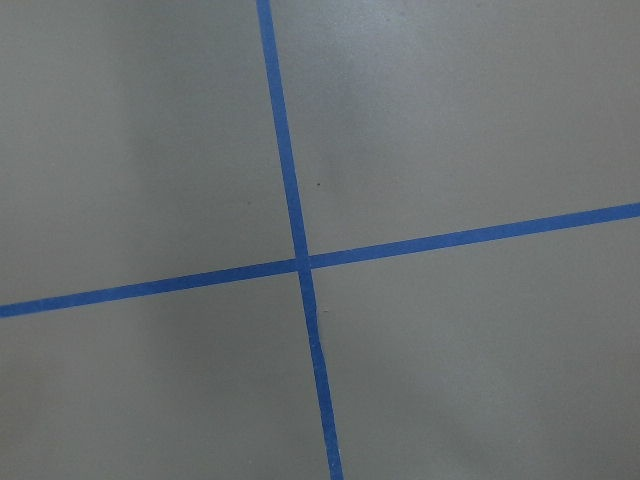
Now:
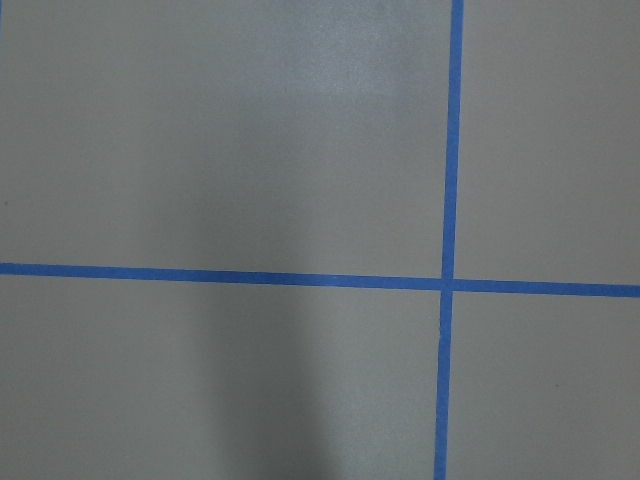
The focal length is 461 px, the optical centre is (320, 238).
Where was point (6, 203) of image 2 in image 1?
[315, 185]
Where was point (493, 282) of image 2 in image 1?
out of view
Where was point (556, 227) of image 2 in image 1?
out of view
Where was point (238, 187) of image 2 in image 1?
[585, 112]
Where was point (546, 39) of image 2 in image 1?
out of view
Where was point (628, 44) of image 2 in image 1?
out of view
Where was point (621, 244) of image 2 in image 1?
out of view
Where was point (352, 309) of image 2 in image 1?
out of view
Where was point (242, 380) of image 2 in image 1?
[629, 330]
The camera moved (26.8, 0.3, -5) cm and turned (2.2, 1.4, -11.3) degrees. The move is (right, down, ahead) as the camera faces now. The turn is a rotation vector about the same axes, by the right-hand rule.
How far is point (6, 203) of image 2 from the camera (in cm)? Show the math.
Same point in image 1: (315, 185)
Lens distortion: small
Corrected for the turn = (315, 185) rotated by (-2.2, -1.4, 11.3) degrees = (313, 202)
Disparity in x = 313 − 6 = 307 px
Pixels from centre = 313 − 320 = -7 px
Depth = (focal length × move right − pixels from centre × move ahead) / disparity = (461 × 26.8 − (-7) × (-5)) / 307 = (12354.8 − 35) / 307 = 12319.8 / 307 = 40.1 cm
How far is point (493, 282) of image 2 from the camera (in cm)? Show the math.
Same point in image 1: out of view, so can't triangulate
Depth ≈ 38.4 cm
